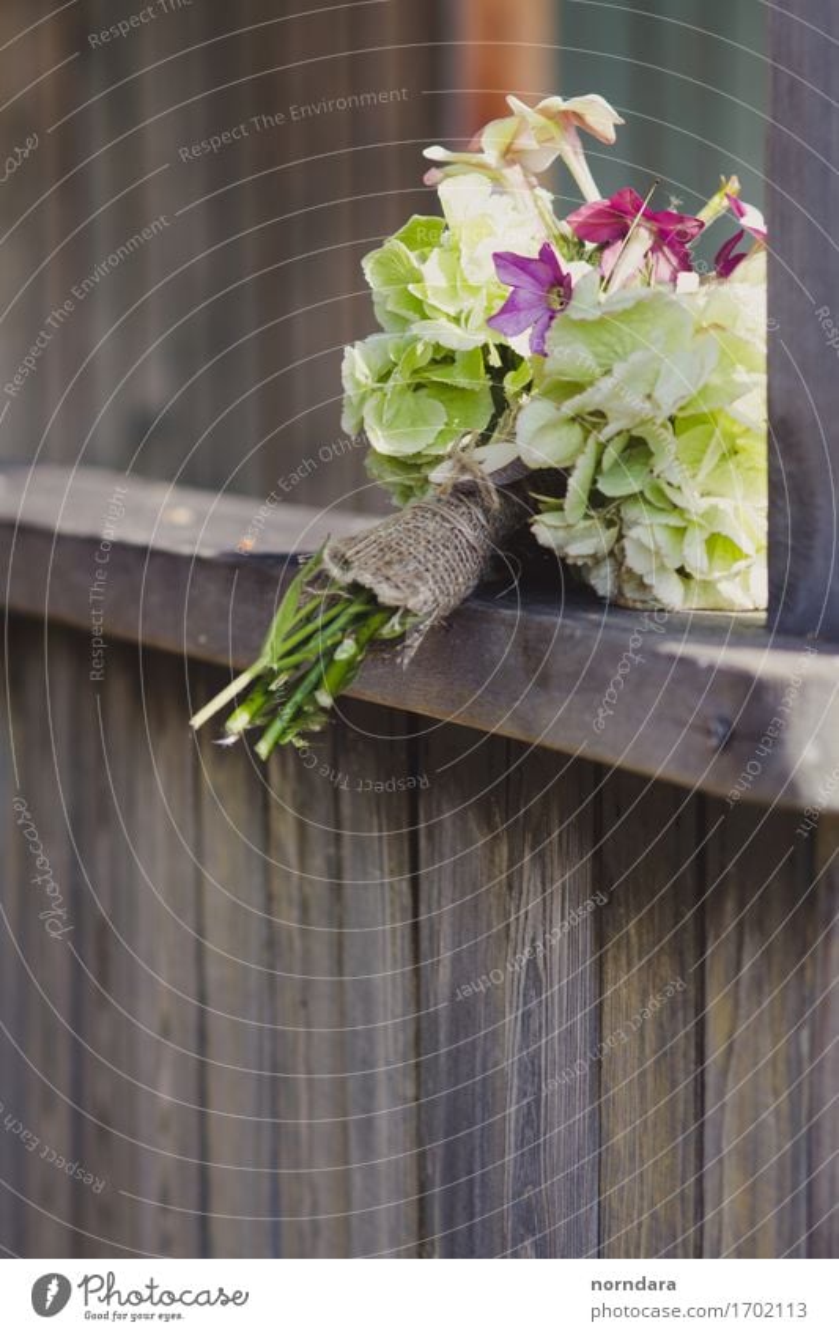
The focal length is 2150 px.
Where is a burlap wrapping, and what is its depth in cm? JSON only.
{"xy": [430, 549], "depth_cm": 99.2}
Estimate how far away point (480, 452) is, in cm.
102.4
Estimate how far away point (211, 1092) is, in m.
1.383
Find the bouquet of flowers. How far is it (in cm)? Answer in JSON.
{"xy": [537, 411], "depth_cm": 97.4}
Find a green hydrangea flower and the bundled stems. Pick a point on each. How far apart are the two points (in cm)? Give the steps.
Green hydrangea flower: at (657, 444), depth ≈ 96.0 cm
Bundled stems: at (304, 661), depth ≈ 98.6 cm
Offset across the image ≈ 18.6 cm
Depth offset = 98.6 − 96.0 = 2.6 cm
Distance = √(offset across the image² + depth offset²) = √(18.6² + 2.6²) = 18.8 cm
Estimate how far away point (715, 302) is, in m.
0.958
